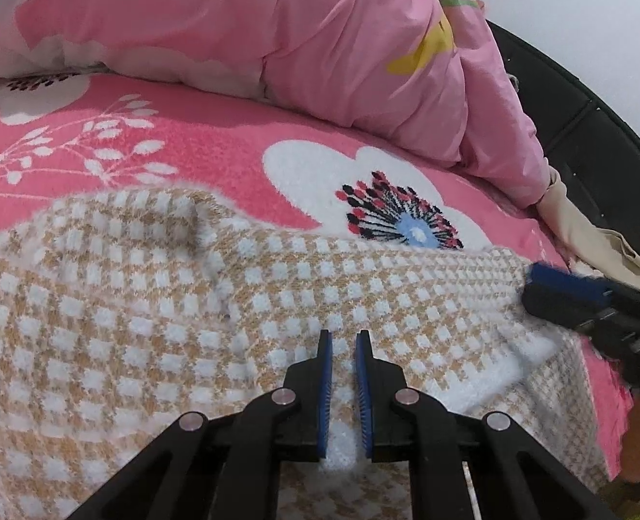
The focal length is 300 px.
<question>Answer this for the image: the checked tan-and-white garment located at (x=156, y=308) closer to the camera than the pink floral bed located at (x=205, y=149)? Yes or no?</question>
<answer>Yes.</answer>
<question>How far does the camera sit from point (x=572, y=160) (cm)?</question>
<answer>Approx. 63.0 cm.</answer>
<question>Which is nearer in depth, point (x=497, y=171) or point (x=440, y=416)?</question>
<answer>Point (x=440, y=416).</answer>
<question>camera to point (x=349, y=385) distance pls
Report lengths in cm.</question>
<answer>Approx. 10.0 cm.</answer>
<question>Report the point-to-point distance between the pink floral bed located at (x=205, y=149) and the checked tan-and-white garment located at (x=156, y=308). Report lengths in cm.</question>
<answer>Approx. 13.1 cm.</answer>
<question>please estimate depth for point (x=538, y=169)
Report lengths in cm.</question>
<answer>Approx. 34.3 cm.</answer>
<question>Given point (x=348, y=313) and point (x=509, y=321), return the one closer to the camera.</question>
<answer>Point (x=348, y=313).</answer>
